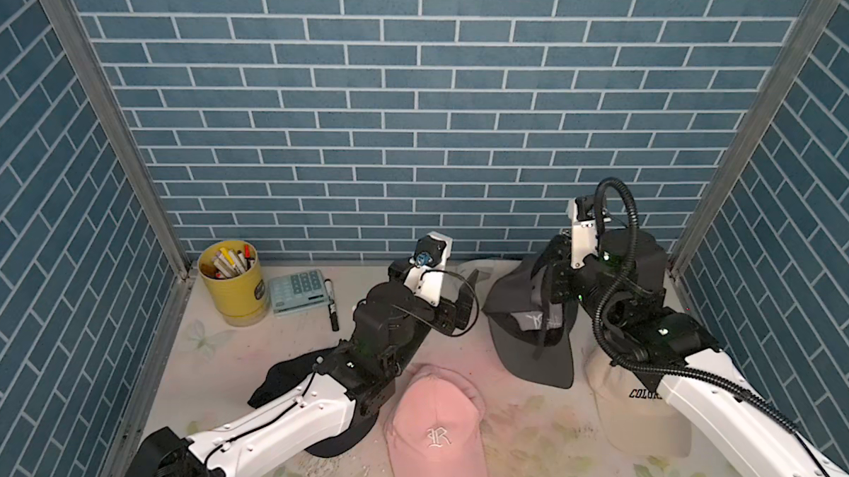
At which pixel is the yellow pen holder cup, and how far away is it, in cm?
(234, 281), 100.3 cm
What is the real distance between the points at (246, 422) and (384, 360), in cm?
17.2
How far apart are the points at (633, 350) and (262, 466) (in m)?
0.397
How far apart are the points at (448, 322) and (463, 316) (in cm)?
2.3
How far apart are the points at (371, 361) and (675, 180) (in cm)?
83.3
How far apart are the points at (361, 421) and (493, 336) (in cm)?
39.6
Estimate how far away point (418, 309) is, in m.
0.683
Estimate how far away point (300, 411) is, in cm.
54.0
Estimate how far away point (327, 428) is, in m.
0.567
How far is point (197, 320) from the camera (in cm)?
112.9
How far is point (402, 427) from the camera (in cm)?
90.0
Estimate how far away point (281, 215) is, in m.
1.167
